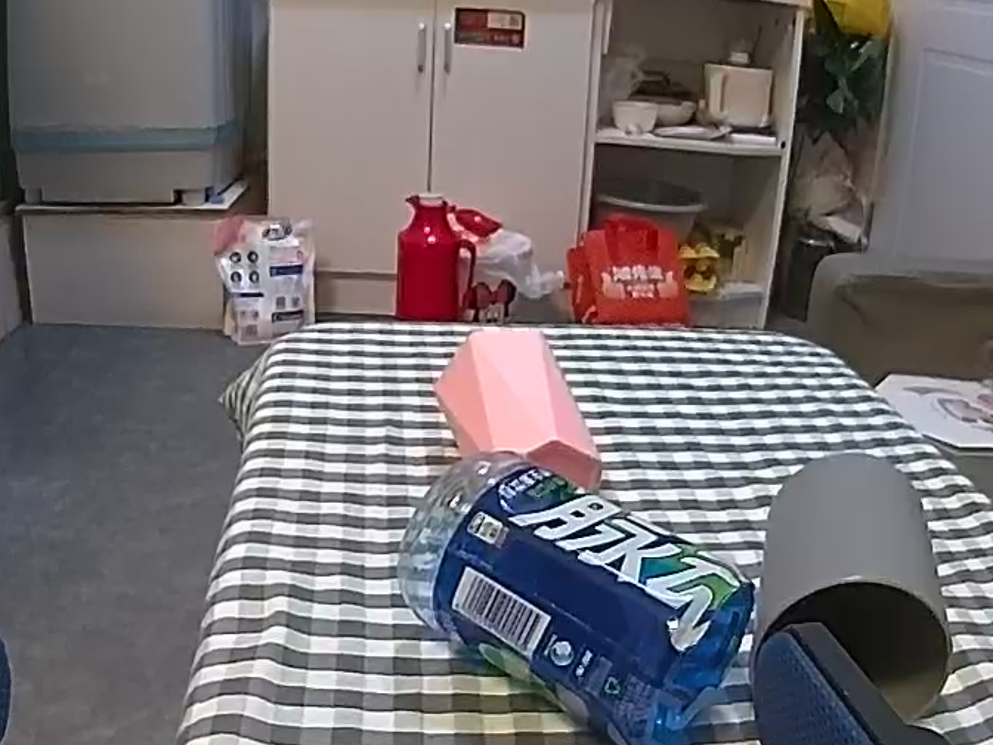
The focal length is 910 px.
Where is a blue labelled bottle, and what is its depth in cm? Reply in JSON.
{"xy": [556, 587], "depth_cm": 27.1}
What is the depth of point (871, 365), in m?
1.059
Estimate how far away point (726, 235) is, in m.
2.070
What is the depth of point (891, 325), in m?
1.040
